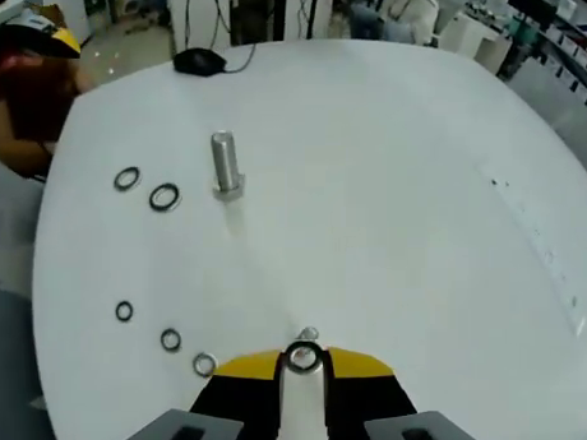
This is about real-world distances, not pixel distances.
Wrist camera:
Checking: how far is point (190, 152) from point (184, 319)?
7.4 inches

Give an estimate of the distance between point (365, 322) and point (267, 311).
3.1 inches

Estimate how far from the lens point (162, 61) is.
82.0 inches

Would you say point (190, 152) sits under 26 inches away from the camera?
yes

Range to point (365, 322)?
7.9 inches

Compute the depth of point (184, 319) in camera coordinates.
7.5 inches

